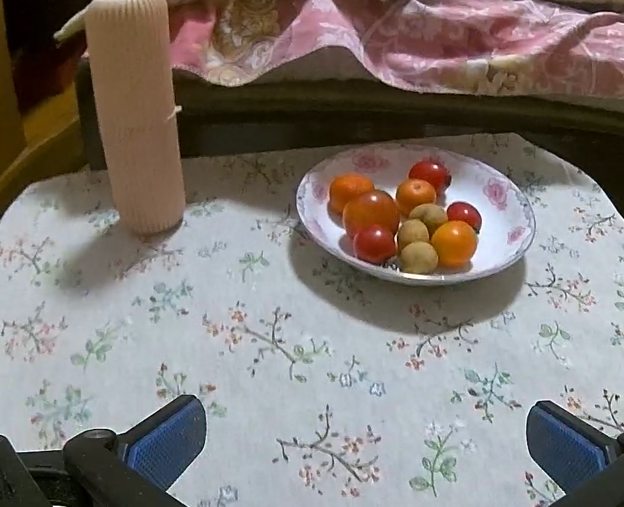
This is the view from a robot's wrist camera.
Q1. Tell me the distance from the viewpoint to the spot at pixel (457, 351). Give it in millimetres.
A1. 297 mm

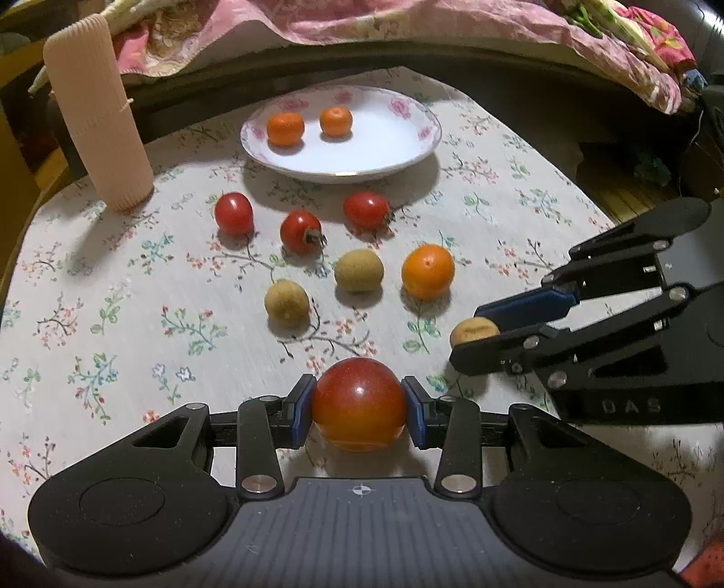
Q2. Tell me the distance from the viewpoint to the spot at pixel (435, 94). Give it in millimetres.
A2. 359 mm

